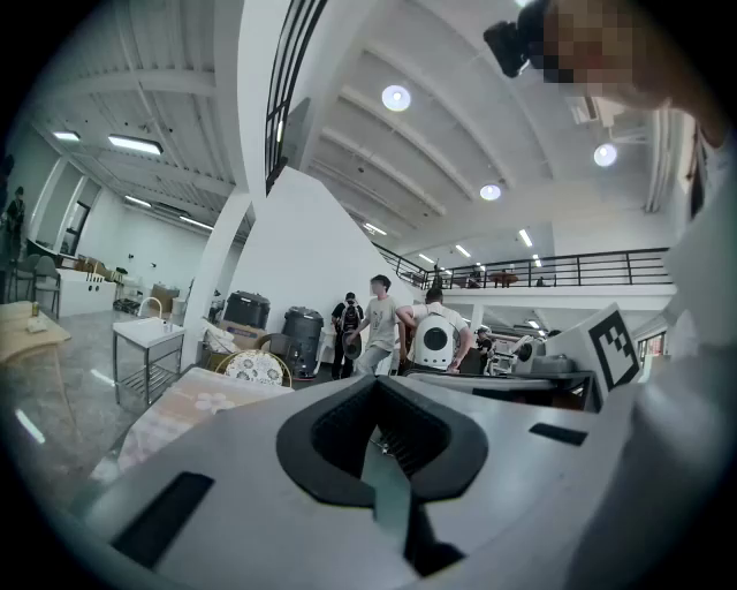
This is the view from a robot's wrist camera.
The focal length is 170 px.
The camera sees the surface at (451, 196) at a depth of 19 ft.
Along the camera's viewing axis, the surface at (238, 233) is 13 ft out.
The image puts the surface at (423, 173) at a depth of 17 ft.
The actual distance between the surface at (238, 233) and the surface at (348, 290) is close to 12 ft.
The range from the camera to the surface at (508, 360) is 12 ft.
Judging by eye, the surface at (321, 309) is 11 ft from the camera.
